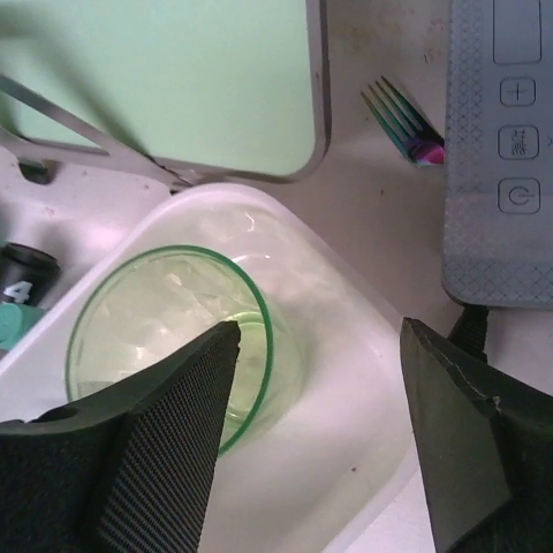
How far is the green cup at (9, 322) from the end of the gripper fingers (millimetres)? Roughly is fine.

Around 189 millimeters to the green cup at (9, 322).

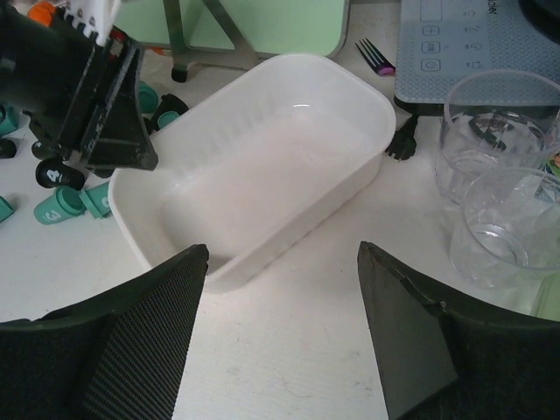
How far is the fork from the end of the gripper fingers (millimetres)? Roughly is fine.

Around 348 millimeters to the fork.

